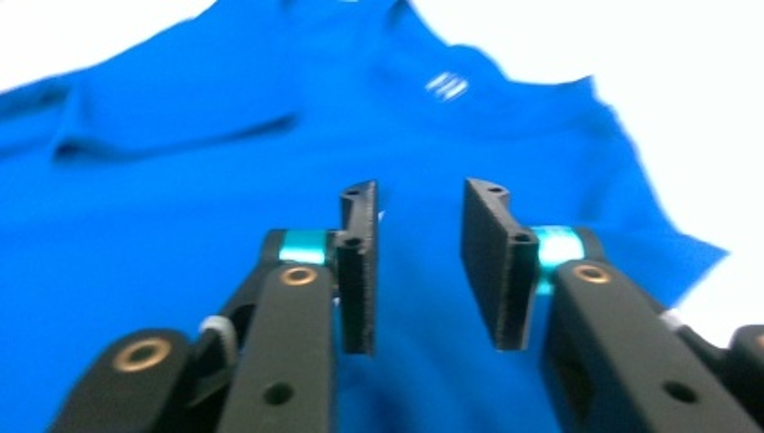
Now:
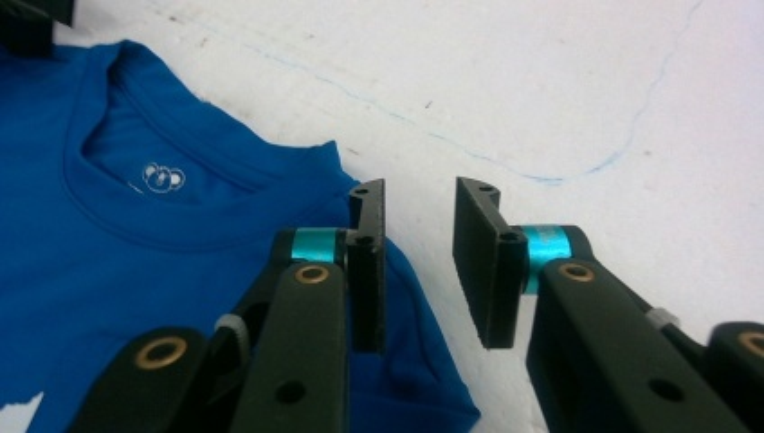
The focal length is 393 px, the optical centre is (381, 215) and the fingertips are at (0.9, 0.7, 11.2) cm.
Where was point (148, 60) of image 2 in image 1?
[414, 11]
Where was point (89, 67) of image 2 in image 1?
[373, 9]
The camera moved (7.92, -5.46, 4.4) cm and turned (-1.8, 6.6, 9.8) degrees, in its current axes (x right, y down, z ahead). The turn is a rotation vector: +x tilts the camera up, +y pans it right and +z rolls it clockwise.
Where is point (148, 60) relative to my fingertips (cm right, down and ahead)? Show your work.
In image 1: (414, 11)
Lens distortion: small
Corrected for the turn = (414, 11) rotated by (1.8, -6.6, -9.8) degrees = (332, -4)
Disparity in x = 332 - 148 = 184 px
Pixels from centre = 332 - 381 = -49 px
Depth = (focal length * move right - pixels from centre * move ahead) / disparity = (393 * 7.92 - (-49) * 4.4) / 184 = (3112.56 - (-215.6)) / 184 = 3328.16 / 184 = 18.1 cm
Right of the camera = (x - centre x) * depth / focal length = (148 - 381) * 18.1 / 393 = -10.7 cm
Down from the camera = (y - centre y) * depth / focal length = (60 - 215) * 18.1 / 393 = -7.1 cm
Offset = (right, down, depth) - fingertips = (-10.7, -7.1, 18.1) - (0.9, 0.7, 11.2) = (-11.6, -7.8, 6.9) cm
Between the fingers? no
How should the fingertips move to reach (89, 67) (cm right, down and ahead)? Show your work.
In image 1: (373, 9)
Lens distortion: small
Corrected for the turn = (373, 9) rotated by (1.8, -6.6, -9.8) degrees = (290, -2)
Disparity in x = 290 - 89 = 201 px
Pixels from centre = 290 - 381 = -91 px
Depth = (focal length * move right - pixels from centre * move ahead) / disparity = (393 * 7.92 - (-91) * 4.4) / 201 = (3112.56 - (-400.4)) / 201 = 3512.96 / 201 = 17.5 cm
Right of the camera: about -13.2 cm
Down from the camera: about -6.7 cm
Offset = (right, down, depth) - fingertips = (-13.2, -6.7, 17.5) - (0.9, 0.7, 11.2) = (-14.1, -7.4, 6.3) cm
Between the fingers? no
